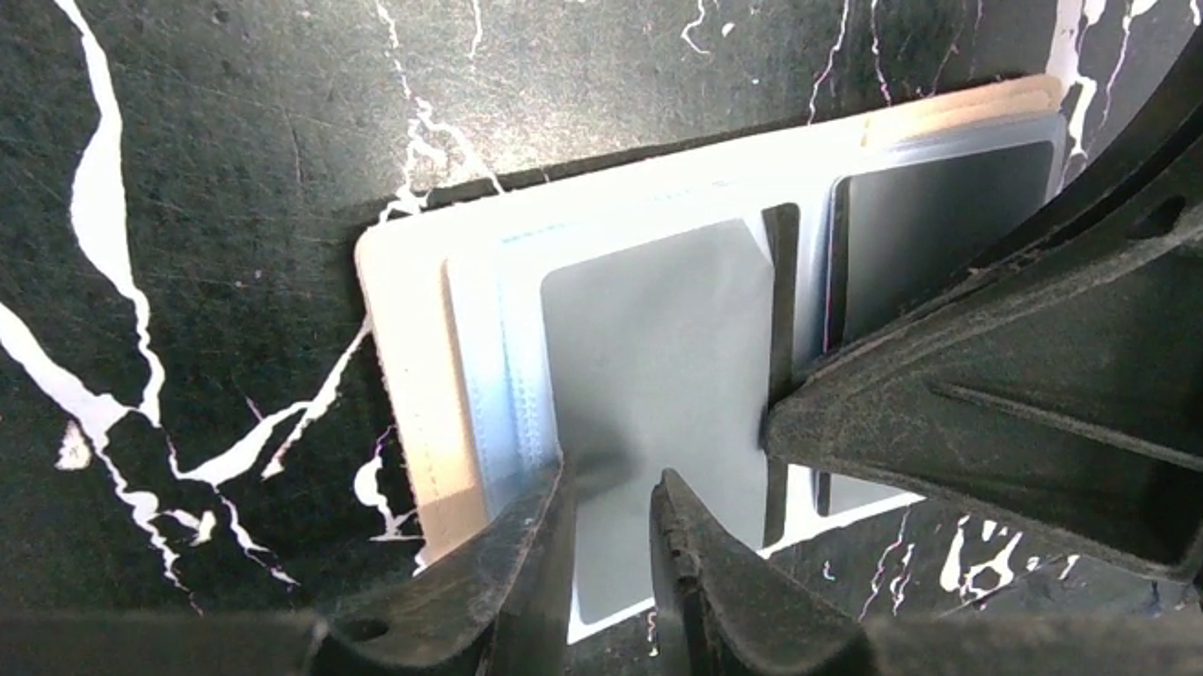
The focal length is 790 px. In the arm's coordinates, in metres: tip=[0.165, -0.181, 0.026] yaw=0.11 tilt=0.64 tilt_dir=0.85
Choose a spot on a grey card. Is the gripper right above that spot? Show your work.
Grey card: at (655, 379)
Spot straight below the gripper: (589, 459)
Error right in the picture: about 0.015 m
Error up in the picture: about 0.013 m
Picture right, in the arm's axes = (cos(yaw), sin(yaw)) = (cos(0.11), sin(0.11)) = (0.994, 0.110)
Picture up, in the arm's axes = (-sin(yaw), cos(yaw)) = (-0.110, 0.994)
Move = error right * picture right + error up * picture up = 0.015 * (0.994, 0.110) + 0.013 * (-0.110, 0.994) = (0.013, 0.015) m
Goal = tip + move = (0.165, -0.181) + (0.013, 0.015) = (0.178, -0.166) m
Distance to move = sqrt(0.013^2 + 0.015^2) = 0.01985 m
Lined up (within 0.02 m)? 0.01985 < 0.02, so yes
